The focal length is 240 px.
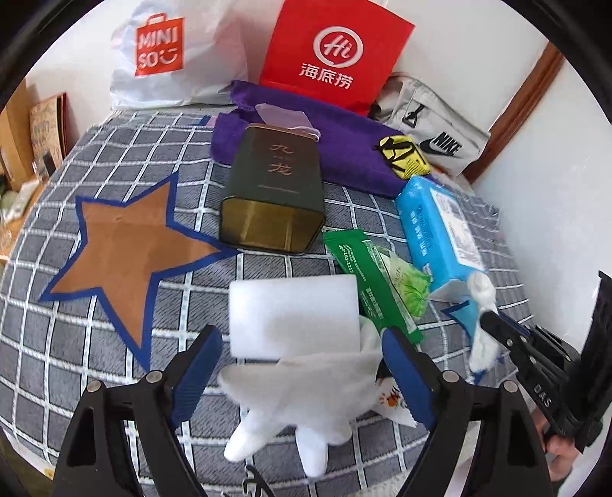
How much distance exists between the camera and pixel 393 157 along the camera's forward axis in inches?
14.13

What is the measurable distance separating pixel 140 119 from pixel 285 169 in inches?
11.02

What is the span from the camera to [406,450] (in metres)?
0.149

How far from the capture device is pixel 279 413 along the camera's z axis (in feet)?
0.322

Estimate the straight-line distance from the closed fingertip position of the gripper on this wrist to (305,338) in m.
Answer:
0.007

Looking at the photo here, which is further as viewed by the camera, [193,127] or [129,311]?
[193,127]

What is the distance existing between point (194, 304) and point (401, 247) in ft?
0.779

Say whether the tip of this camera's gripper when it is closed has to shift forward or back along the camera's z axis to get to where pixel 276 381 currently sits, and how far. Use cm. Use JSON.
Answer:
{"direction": "back", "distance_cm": 3.2}

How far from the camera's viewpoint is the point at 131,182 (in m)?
0.195

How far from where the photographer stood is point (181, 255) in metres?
0.180

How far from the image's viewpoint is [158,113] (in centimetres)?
25.9

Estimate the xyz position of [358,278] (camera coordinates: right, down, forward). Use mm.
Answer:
(47, 11, 193)

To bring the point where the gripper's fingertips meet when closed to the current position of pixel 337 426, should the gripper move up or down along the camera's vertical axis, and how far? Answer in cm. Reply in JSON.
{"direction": "down", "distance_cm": 5.6}

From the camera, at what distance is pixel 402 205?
0.297m

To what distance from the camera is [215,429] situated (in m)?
0.125

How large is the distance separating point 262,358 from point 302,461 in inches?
3.42

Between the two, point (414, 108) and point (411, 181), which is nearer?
point (411, 181)

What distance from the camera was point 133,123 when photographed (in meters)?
0.235

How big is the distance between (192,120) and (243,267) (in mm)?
262

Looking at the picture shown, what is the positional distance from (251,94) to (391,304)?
0.378 m

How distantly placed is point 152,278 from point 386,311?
0.195m

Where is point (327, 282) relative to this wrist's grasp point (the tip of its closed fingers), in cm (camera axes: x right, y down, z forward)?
(1.5, -2.5, 0.8)

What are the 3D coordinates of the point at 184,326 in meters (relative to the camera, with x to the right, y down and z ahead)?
(-0.086, 0.044, 0.153)

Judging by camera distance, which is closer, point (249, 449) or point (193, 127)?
point (249, 449)

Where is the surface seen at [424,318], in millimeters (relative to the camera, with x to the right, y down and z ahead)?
(133, 57, 228)

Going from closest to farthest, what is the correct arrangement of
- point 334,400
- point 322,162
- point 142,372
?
point 334,400
point 142,372
point 322,162

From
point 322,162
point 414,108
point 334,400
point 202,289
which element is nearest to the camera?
point 334,400
